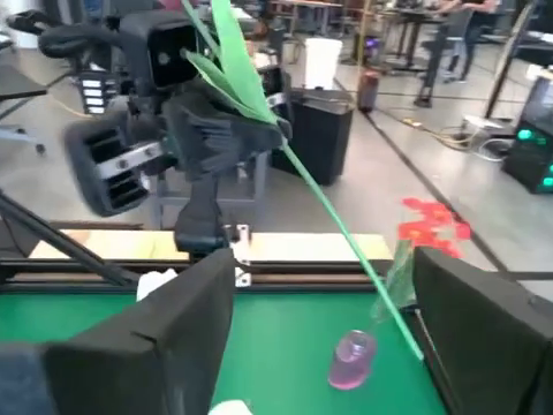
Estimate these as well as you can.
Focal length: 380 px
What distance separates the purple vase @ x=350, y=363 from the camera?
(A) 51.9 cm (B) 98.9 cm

(A)

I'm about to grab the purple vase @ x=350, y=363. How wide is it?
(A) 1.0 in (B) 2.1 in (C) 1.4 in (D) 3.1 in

(B)

